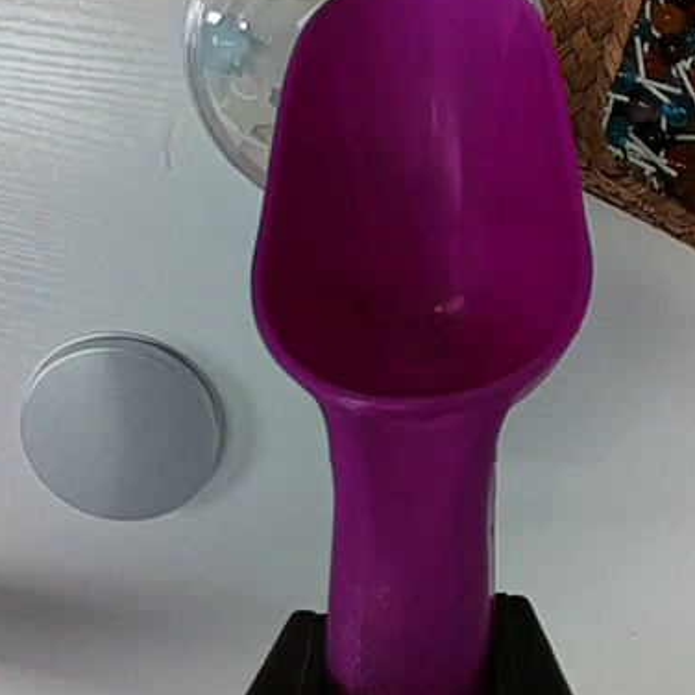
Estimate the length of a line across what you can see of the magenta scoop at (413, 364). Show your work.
Physical span ~ 4.0 cm
Edge pixels: (278, 364), (557, 364)
Span in the image = 557 - 278 = 279 px
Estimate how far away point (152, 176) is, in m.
0.221
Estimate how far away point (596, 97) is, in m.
0.170
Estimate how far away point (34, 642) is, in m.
0.280
